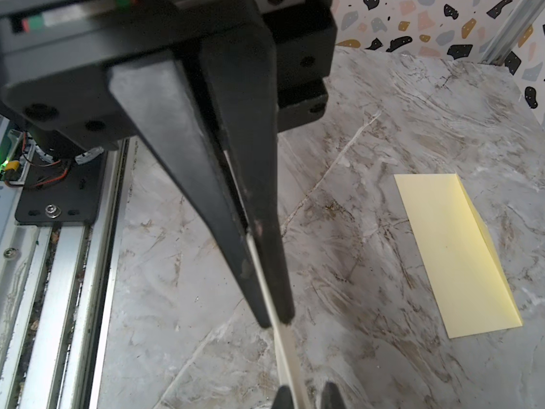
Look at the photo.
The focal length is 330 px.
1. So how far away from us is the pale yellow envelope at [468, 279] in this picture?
42.4 centimeters
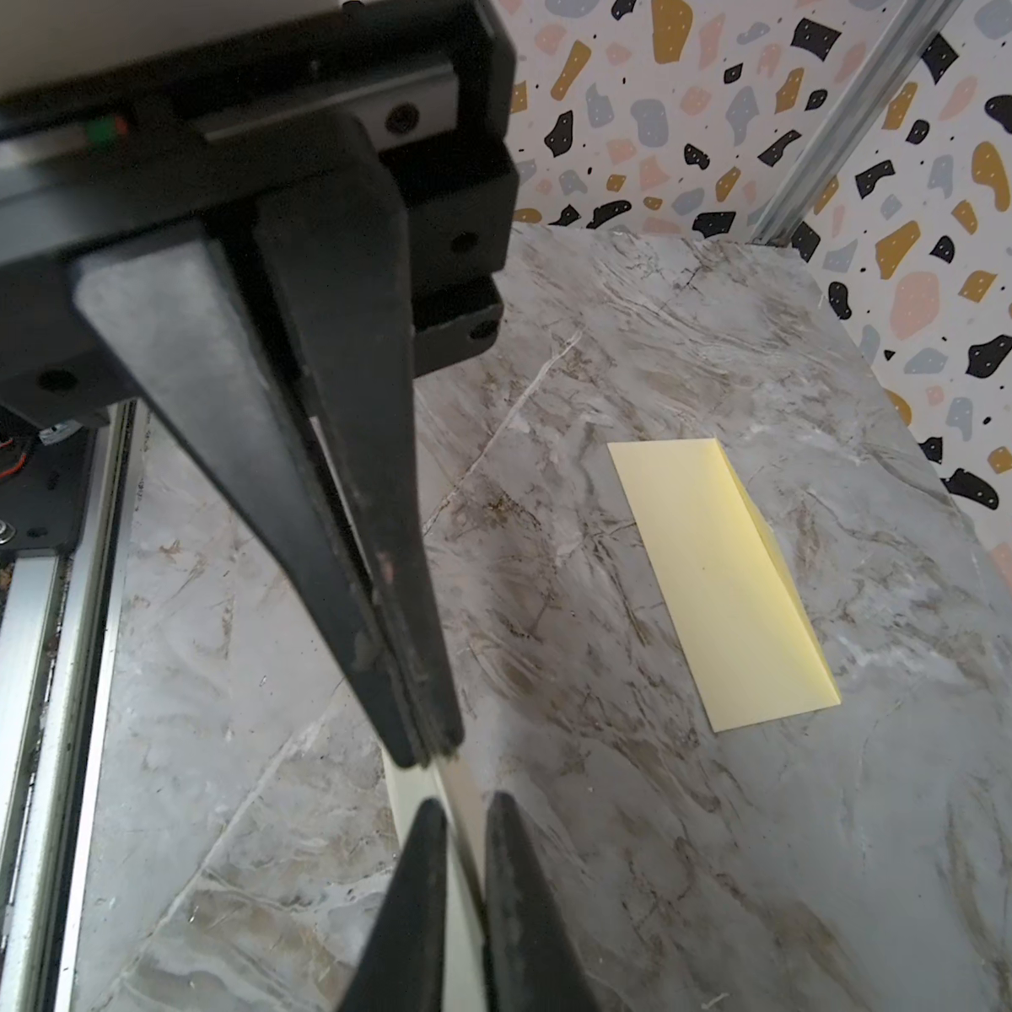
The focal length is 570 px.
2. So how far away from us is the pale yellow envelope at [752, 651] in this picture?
41.1 centimeters
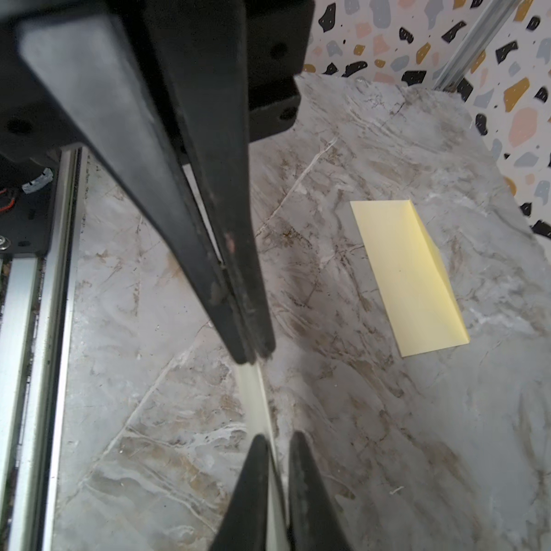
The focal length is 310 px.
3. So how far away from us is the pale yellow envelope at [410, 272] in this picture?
44.0 centimeters
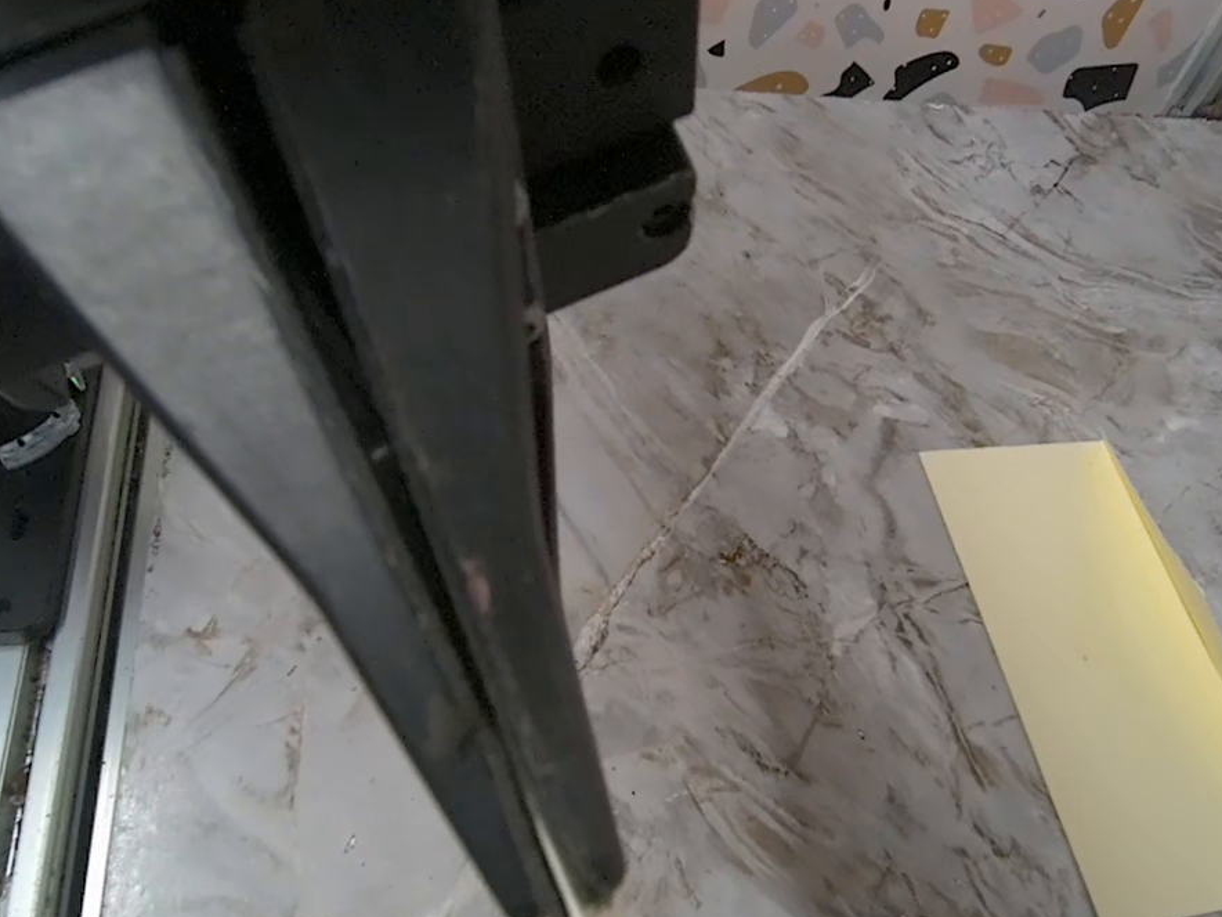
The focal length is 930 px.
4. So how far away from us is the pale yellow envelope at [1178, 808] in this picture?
39.5 centimeters
